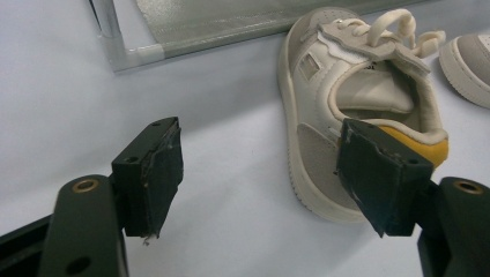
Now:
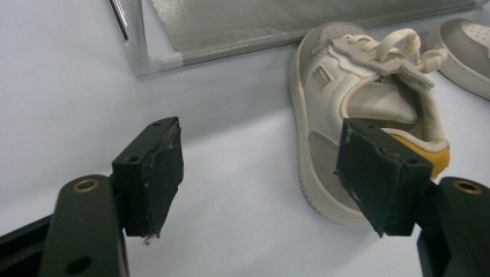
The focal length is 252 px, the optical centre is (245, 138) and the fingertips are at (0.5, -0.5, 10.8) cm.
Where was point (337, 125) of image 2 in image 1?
[325, 117]
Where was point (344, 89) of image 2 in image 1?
[333, 77]
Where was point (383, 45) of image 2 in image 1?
[374, 28]
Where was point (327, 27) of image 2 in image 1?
[317, 12]
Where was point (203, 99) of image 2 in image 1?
[187, 94]
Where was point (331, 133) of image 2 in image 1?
[319, 125]
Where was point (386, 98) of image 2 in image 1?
[379, 87]
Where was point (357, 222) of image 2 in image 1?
[350, 220]
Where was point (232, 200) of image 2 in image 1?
[222, 199]
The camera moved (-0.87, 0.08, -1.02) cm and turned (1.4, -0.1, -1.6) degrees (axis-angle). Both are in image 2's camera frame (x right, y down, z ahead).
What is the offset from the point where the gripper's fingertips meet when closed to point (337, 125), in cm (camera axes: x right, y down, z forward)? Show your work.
Match in image 1: (325, 117)
Lens distortion: small
Without the rotation = (325, 117) rotated by (-1.4, 0.1, 1.6) degrees = (326, 125)
Shift in x = 326 − 337 = -11 px
Pixels from centre = 326 − 245 = 81 px
Depth = (focal length × move right − pixels from centre × move ahead) / shift = (252 × (-0.87) − 81 × (-1.02)) / (-11) = (-219.24 − (-82.62)) / (-11) = -136.62 / (-11) = 12.4 cm
Right of the camera = (x − centre x) × depth / focal length = (337 − 245) × 12.4 / 252 = 4.5 cm
Down from the camera = (y − centre y) × depth / focal length = (125 − 138) × 12.4 / 252 = -0.6 cm
Offset = (right, down, depth) − fingertips = (4.5, -0.6, 12.4) − (0.5, -0.5, 10.8) = (4.0, -0.1, 1.6) cm
If I closed now, would that point be between the fingertips? no
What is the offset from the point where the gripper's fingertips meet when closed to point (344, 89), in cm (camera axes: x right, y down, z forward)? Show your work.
Match in image 1: (333, 77)
Lens distortion: small
Without the rotation = (333, 77) rotated by (-1.4, 0.1, 1.6) degrees = (335, 86)
Shift in x = 335 − 344 = -9 px, too small to triangulate
Depth by eye ≈ 13.5 cm
Right of the camera = (x − centre x) × depth / focal length = (344 − 245) × 13.5 / 252 = 5.3 cm
Down from the camera = (y − centre y) × depth / focal length = (89 − 138) × 13.5 / 252 = -2.6 cm
Offset = (right, down, depth) − fingertips = (5.3, -2.6, 13.5) − (0.5, -0.5, 10.8) = (4.8, -2.1, 2.7) cm
If I closed now, would that point be between the fingertips? no
